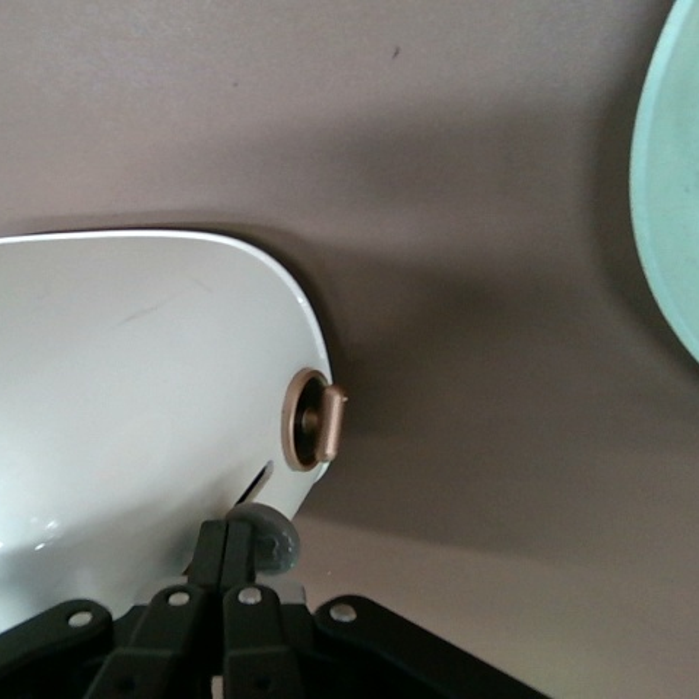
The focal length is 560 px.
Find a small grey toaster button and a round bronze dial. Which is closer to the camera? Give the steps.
Small grey toaster button: pixel (275, 535), depth ≈ 15.4 cm
Round bronze dial: pixel (313, 420), depth ≈ 21.5 cm
Comparison: 15.4 < 21.5
Closer to the camera: small grey toaster button
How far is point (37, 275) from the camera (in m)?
0.185
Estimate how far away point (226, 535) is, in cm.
14.7
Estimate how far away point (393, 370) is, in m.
0.238
